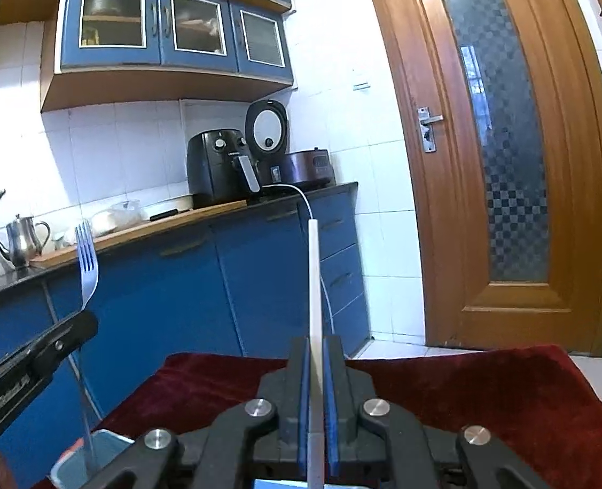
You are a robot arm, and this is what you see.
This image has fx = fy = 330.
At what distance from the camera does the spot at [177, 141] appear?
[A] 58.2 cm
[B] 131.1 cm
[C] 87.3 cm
[B] 131.1 cm
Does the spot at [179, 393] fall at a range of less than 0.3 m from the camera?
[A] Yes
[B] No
[B] No
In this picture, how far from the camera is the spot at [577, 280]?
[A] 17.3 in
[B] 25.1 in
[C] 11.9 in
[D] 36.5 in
[D] 36.5 in
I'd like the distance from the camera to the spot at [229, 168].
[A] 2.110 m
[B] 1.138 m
[B] 1.138 m
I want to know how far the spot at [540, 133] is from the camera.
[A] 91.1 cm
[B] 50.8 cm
[A] 91.1 cm
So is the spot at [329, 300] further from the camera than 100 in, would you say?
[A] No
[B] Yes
[A] No
